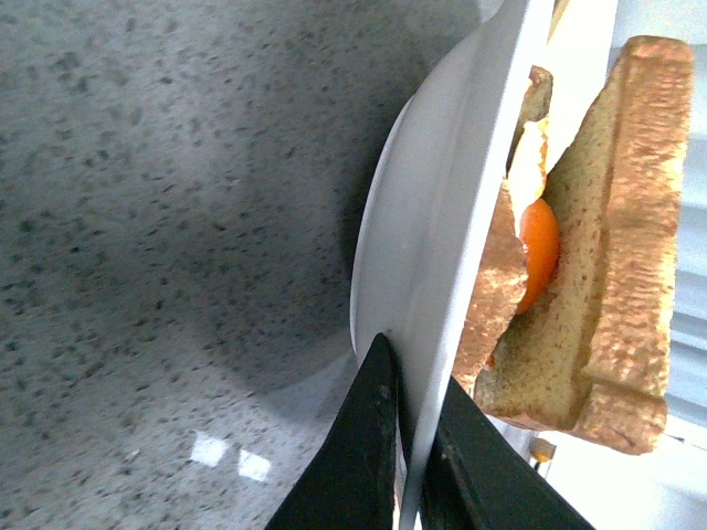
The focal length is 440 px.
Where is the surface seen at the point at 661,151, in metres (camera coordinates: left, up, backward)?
(-0.085, 0.033, -0.120)

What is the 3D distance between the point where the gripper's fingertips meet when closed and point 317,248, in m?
0.046

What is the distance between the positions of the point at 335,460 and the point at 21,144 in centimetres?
6.8

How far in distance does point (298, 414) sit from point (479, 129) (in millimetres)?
111

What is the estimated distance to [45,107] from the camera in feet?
0.224

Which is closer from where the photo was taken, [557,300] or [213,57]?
[213,57]

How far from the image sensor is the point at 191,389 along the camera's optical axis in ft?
0.353

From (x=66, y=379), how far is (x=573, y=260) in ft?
0.429

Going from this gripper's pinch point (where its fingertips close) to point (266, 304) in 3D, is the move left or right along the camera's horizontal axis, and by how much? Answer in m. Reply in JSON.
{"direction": "left", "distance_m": 0.034}

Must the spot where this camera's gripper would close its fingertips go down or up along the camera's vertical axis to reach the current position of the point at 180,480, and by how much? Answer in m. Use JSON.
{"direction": "down", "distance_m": 0.036}

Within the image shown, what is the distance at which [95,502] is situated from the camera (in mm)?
94

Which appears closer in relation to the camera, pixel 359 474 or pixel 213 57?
pixel 359 474

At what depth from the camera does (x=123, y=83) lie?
77mm

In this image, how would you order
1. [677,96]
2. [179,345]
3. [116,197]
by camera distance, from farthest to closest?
[677,96], [179,345], [116,197]

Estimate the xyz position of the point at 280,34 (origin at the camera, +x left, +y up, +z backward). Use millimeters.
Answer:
(17, 55, -102)

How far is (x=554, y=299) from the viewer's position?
0.134 m

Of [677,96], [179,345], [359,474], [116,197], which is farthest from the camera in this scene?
[677,96]

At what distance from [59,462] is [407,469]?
0.222ft

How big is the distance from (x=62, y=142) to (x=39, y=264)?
21 millimetres

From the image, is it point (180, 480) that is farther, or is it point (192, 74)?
point (180, 480)

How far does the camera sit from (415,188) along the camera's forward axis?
0.300 ft

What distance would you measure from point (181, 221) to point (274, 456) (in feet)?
0.285

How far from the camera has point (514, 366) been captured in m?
0.147

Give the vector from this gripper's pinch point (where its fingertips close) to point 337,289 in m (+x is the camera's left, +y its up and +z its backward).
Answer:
(0.015, 0.012, -0.046)

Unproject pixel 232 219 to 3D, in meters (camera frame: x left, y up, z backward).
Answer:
(0.028, 0.012, -0.104)

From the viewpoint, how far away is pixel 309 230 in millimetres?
128

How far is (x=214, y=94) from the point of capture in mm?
93
